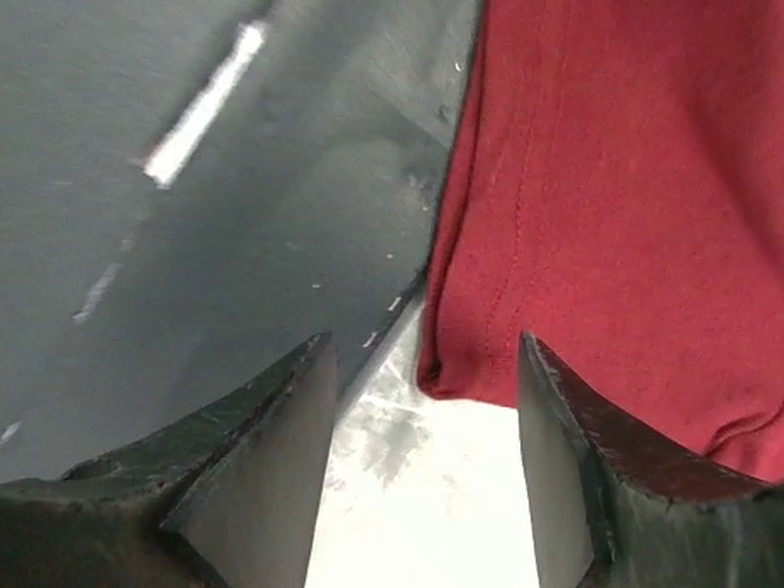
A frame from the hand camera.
In the direction the gripper is pointing, how far off is the cloth @ (710, 183)? Answer in millimeters. No need to be exact. Leave out the unit. Answer: 50
left or right to line up w/ the cloth @ (710, 183)? Answer: right
